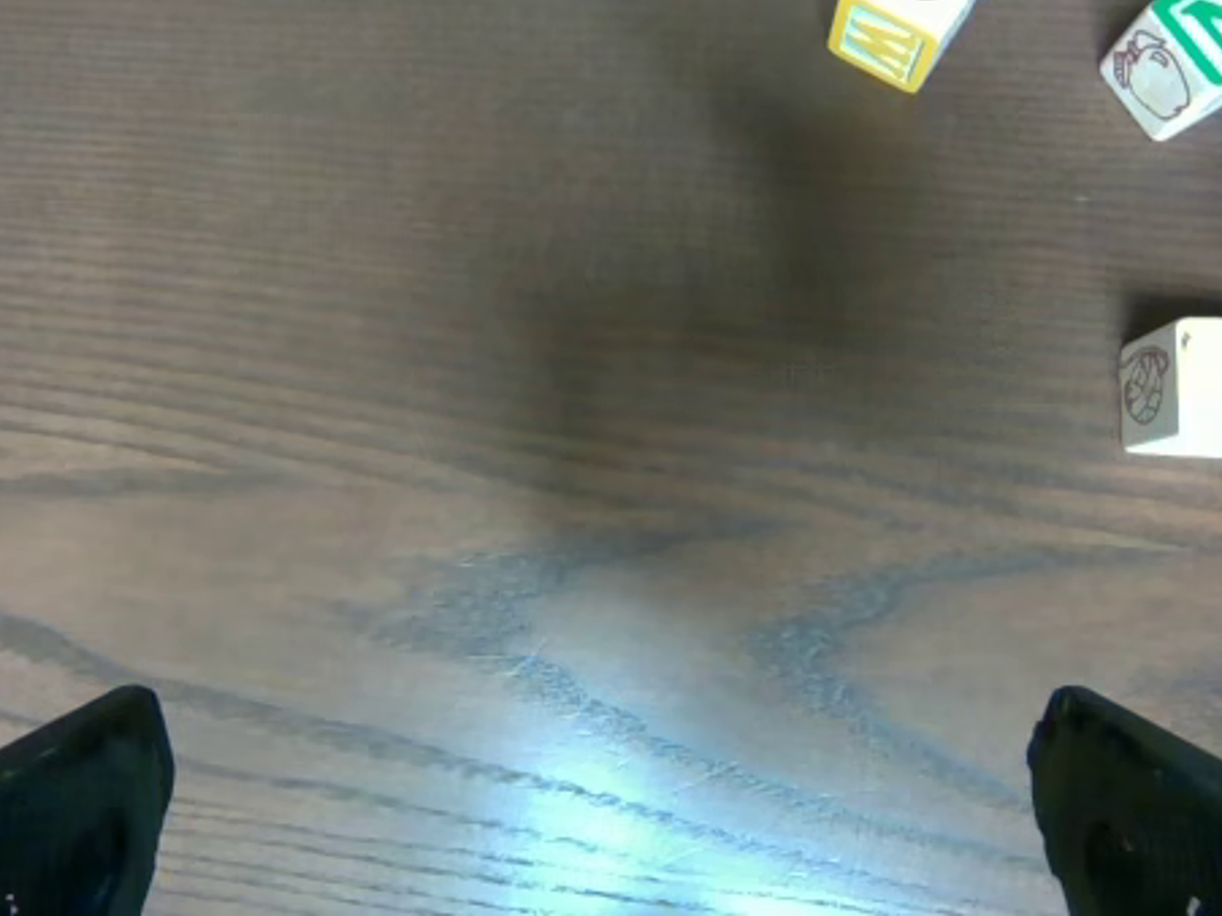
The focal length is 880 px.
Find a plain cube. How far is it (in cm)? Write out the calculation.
Position in the image: (1215, 372)
Edges: (1216, 318), (1216, 456)
Span in pixels = 456 - 318 = 138 px
Real span ≈ 3.3 cm
Depth = focal length × real span / span in pixels = 880 × 3.3 / 138 = 21.0 cm
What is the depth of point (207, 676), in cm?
25.8
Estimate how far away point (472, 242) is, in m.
0.27
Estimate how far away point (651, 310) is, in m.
0.26
